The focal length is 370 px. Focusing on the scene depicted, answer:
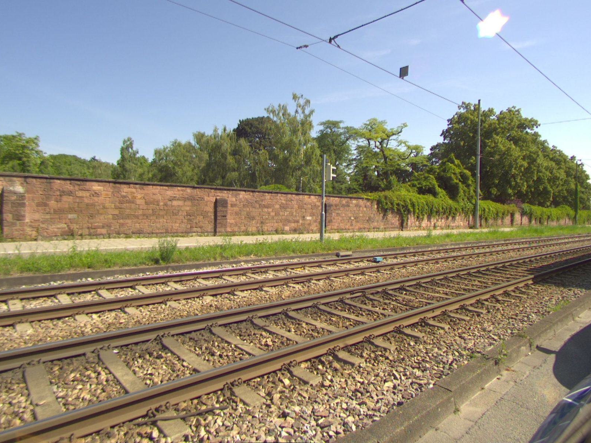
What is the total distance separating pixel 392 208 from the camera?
81.2 feet

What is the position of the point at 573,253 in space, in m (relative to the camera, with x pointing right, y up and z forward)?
(11.90, -1.30, 16.24)

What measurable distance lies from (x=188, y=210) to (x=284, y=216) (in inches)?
206

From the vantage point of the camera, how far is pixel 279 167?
3932 centimetres

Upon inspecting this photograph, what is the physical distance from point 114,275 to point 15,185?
6.42 meters

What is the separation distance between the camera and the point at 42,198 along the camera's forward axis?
11.5 metres

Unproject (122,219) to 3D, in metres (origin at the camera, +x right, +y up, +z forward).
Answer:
(-6.34, 0.06, 13.16)

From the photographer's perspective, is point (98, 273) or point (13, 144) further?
point (13, 144)

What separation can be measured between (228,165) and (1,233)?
3711 centimetres

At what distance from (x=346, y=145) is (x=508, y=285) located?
7401cm

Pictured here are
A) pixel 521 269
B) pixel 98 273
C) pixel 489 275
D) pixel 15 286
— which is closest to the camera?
pixel 15 286

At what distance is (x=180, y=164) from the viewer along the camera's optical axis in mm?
62765

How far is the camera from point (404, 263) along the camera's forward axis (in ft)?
35.2

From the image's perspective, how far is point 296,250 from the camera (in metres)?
11.4

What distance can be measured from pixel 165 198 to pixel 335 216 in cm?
1012

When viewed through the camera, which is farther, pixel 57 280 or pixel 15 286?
pixel 57 280

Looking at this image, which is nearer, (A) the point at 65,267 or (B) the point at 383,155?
(A) the point at 65,267

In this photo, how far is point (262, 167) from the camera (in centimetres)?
4558

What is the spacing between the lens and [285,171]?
4078 cm

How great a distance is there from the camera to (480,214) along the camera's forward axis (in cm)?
3461

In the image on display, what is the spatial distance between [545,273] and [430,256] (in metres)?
4.63

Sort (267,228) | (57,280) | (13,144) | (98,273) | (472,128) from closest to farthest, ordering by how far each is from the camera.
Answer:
(57,280)
(98,273)
(267,228)
(472,128)
(13,144)

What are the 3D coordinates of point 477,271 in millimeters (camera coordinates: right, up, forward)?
(4958, -1312, 10275)
